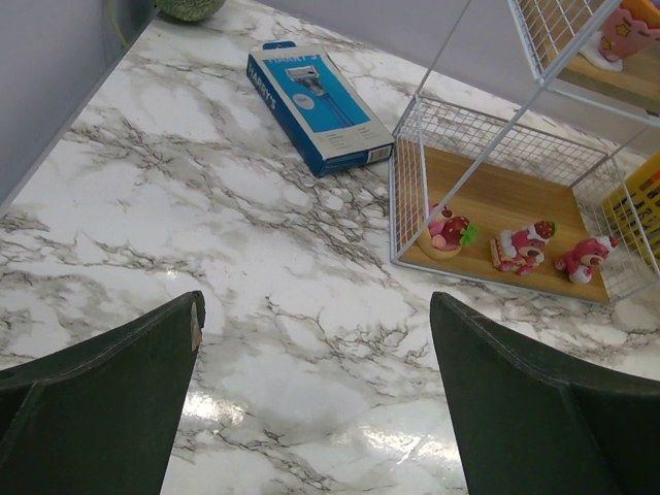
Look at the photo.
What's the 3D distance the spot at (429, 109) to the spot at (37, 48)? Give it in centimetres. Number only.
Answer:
49.6
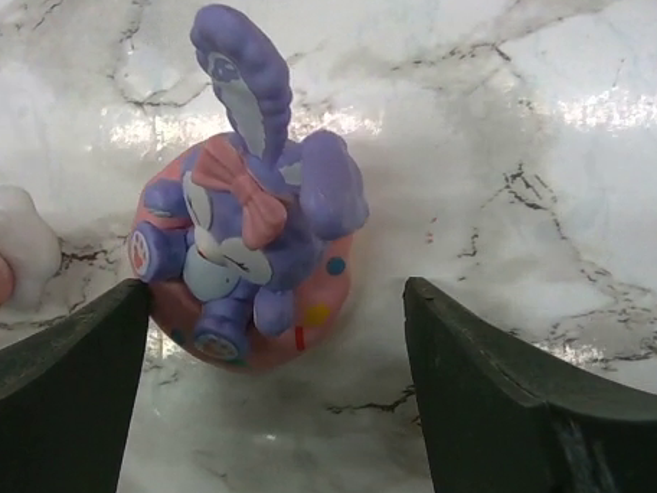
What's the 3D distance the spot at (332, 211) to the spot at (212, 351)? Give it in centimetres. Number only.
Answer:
6.1
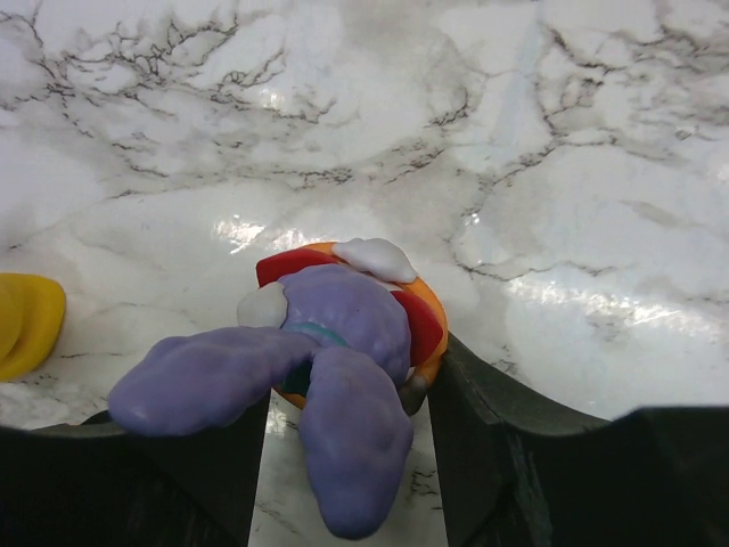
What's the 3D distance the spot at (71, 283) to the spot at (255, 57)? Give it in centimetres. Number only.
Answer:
11.9
